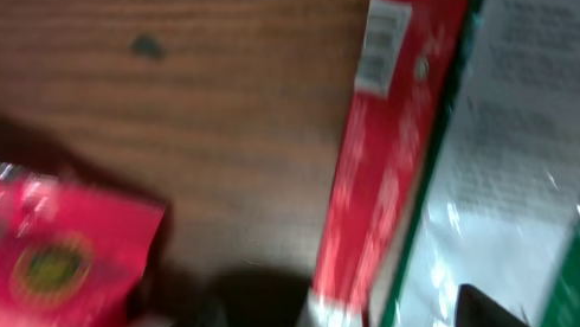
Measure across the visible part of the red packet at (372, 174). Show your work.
Physical size ~ 2.8 cm
Endpoints: (337, 167), (410, 183)
Size in the image = sqrt((410 - 337)**2 + (183 - 167)**2) = 75 px
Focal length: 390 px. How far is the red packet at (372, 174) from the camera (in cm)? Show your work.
Depth = focal length * physical size / size in the image = 390 * 2.8 / 75 = 14.6 cm
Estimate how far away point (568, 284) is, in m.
0.13
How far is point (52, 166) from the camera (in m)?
0.18
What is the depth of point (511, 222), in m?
0.14
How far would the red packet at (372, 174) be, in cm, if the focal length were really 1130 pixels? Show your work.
Depth = focal length * physical size / size in the image = 1130 * 2.8 / 75 = 42.2 cm
